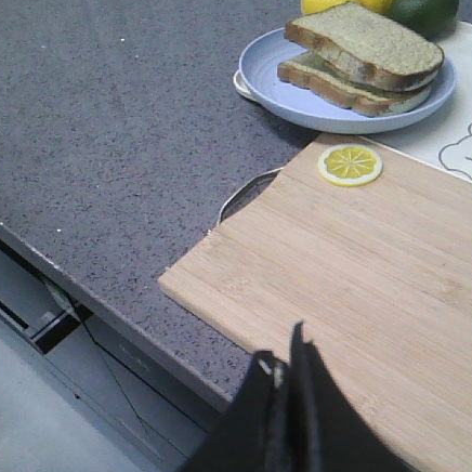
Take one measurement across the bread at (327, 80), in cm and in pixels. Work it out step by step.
Actual size ≈ 15.3 cm
Opposite edges: (279, 67), (416, 105)
Size in the image = sqrt((416 - 279)^2 + (105 - 67)^2) = 142 px
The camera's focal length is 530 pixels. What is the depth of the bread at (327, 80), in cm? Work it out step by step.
Distance from the camera = focal length * actual size / size in the image = 530 * 15.3 / 142 = 57.1 cm
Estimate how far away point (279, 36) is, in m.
0.61
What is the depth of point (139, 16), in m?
0.74
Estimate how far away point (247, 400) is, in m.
0.09
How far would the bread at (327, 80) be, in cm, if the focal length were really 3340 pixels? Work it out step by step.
Distance from the camera = focal length * actual size / size in the image = 3340 * 15.3 / 142 = 359.9 cm
